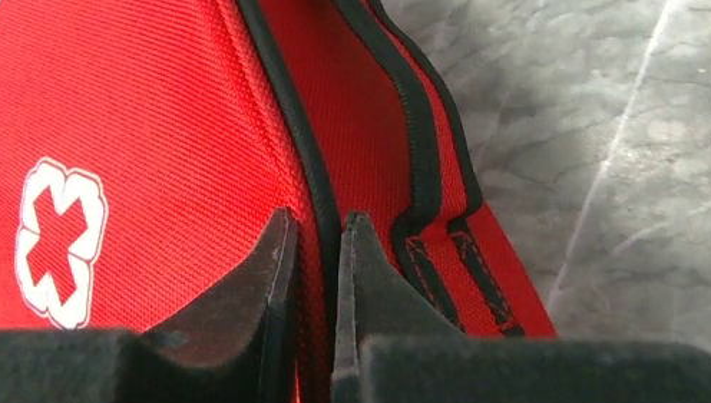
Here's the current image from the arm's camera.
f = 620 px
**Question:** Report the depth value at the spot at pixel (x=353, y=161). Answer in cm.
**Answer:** The camera is separated from the spot at pixel (x=353, y=161) by 15.3 cm.

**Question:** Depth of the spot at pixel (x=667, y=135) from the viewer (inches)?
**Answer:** The spot at pixel (x=667, y=135) appears at a camera distance of 7.0 in.

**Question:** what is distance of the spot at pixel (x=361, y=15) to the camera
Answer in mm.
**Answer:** From the lens, the spot at pixel (x=361, y=15) is about 171 mm away.

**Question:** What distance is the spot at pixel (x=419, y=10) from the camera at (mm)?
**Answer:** The range from the camera to the spot at pixel (x=419, y=10) is 234 mm.

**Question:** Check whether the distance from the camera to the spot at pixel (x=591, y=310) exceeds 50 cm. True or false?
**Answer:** false

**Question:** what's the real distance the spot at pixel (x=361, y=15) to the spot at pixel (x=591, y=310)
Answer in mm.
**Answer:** The distance from the spot at pixel (x=361, y=15) to the spot at pixel (x=591, y=310) is 113 mm.

